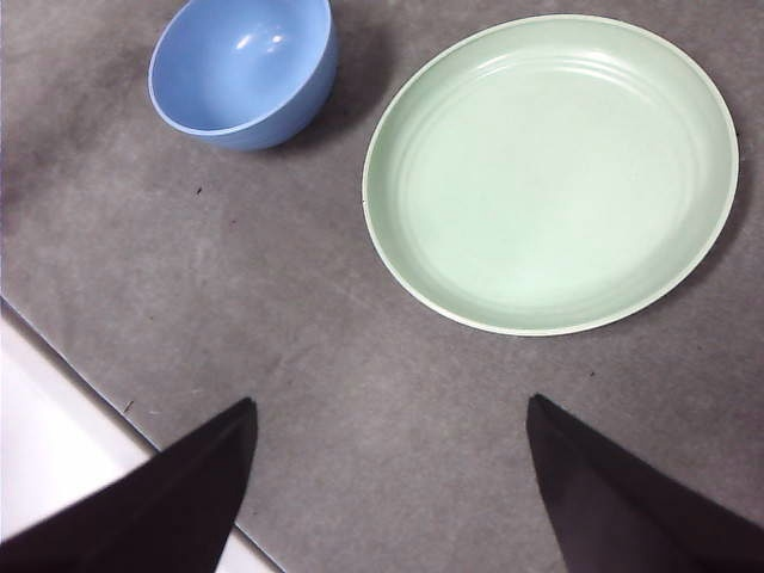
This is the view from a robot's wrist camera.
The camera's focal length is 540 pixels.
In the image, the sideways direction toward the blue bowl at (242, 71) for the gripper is left.
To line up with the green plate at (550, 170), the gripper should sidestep right.
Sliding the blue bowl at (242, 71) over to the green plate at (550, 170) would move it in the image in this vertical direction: down.
